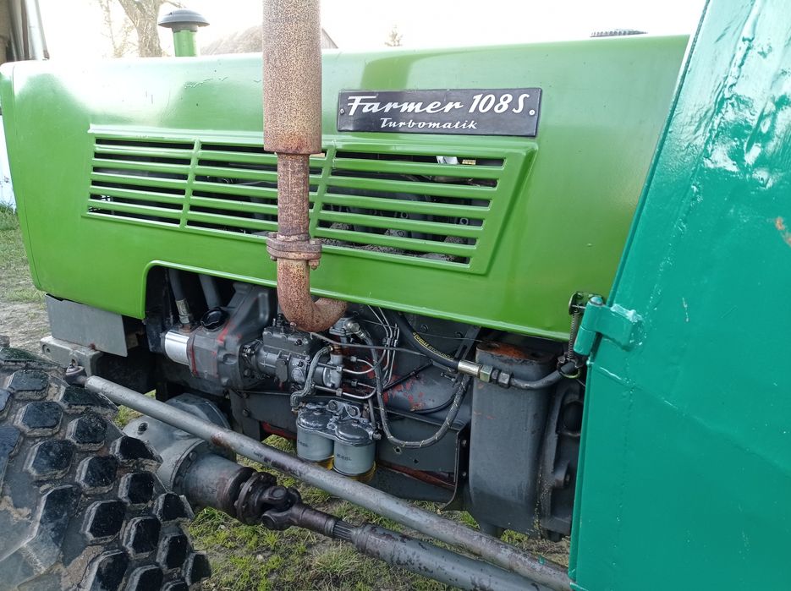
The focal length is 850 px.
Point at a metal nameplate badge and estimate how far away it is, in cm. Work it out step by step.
Location: (442, 112)
Edge pixels: (337, 112), (539, 112)
Apparent span = 539 - 337 = 202 px
Real span ~ 35.8 cm
Depth = focal length * real span / apparent span = 850 * 35.8 / 202 = 150.6 cm
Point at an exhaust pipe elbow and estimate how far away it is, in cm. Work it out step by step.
Location: (303, 299)
Edge pixels: (277, 260), (327, 328)
Apparent span = sqrt((327 - 277)**2 + (328 - 260)**2) = 84 px
Real span ~ 15.3 cm
Depth = focal length * real span / apparent span = 850 * 15.3 / 84 = 154.8 cm
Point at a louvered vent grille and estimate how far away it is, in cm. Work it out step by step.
Location: (340, 195)
Edge pixels: (93, 178), (506, 209)
Apparent span = sqrt((506 - 93)**2 + (209 - 178)**2) = 414 px
Real span ~ 80.2 cm
Depth = focal length * real span / apparent span = 850 * 80.2 / 414 = 164.7 cm
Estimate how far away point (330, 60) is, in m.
1.628
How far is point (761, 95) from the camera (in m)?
1.014
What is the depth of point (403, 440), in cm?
185.7
